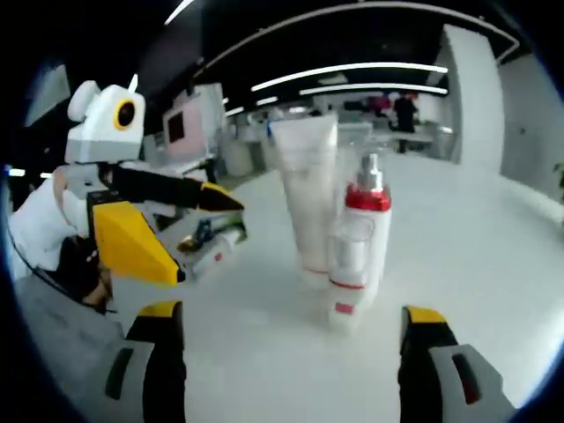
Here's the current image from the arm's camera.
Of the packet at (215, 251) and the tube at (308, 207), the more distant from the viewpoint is the packet.
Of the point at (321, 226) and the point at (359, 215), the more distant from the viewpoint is the point at (321, 226).
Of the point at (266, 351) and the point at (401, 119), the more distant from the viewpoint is the point at (401, 119).
